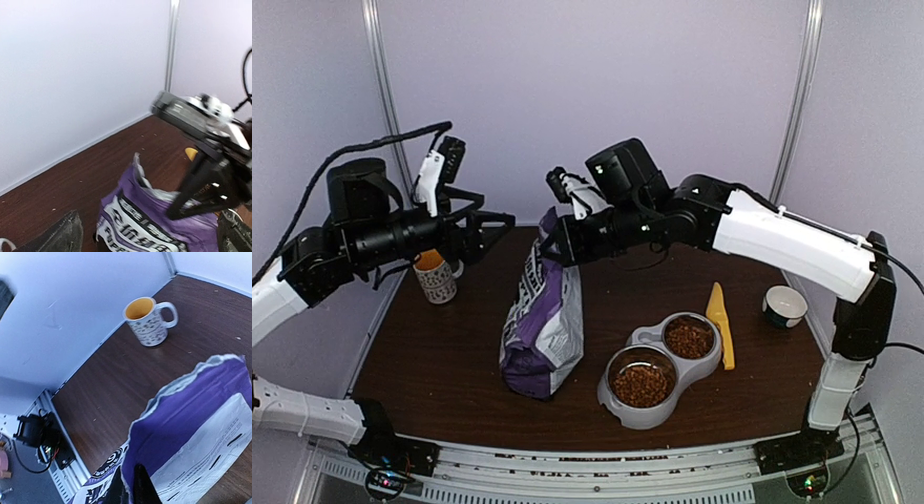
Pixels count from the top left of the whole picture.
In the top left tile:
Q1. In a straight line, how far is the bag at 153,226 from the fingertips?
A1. about 11.8 centimeters

